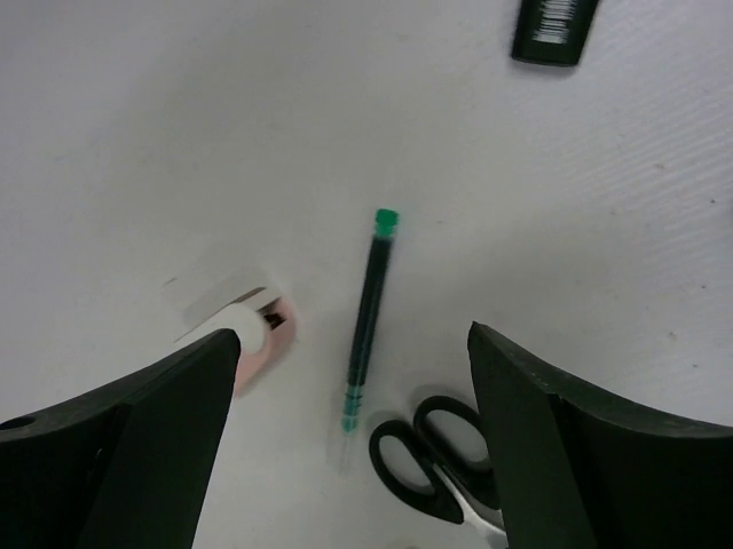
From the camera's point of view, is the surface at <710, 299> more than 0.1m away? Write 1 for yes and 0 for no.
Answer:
1
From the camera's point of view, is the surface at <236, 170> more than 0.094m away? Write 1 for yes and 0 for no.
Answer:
1
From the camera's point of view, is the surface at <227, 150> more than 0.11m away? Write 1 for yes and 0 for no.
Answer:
1
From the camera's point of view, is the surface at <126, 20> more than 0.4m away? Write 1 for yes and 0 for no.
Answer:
0
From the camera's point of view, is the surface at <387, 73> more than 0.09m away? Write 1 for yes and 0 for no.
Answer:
1
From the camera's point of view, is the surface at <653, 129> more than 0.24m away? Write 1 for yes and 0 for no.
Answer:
0
